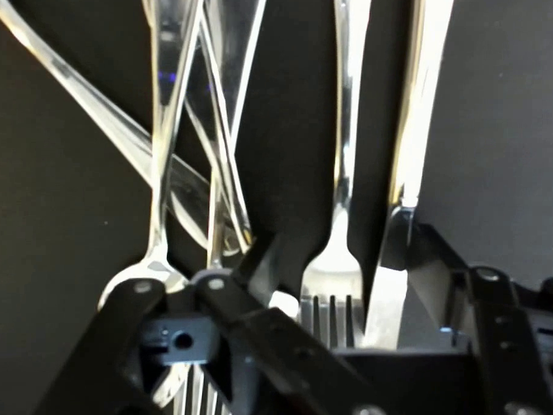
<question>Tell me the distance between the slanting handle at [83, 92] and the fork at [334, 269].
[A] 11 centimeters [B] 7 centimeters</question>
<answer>A</answer>
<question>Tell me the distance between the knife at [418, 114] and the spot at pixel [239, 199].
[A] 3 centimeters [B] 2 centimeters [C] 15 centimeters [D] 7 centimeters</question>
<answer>D</answer>
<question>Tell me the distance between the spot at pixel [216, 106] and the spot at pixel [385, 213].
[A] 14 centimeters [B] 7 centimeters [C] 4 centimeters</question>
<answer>B</answer>
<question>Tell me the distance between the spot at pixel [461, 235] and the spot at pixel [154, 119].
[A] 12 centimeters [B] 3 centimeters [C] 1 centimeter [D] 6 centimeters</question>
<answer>A</answer>
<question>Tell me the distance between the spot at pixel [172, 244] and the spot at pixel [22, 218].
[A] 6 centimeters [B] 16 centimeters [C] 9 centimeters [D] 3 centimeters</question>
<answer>A</answer>
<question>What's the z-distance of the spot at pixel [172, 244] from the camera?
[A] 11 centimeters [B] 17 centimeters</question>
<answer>B</answer>
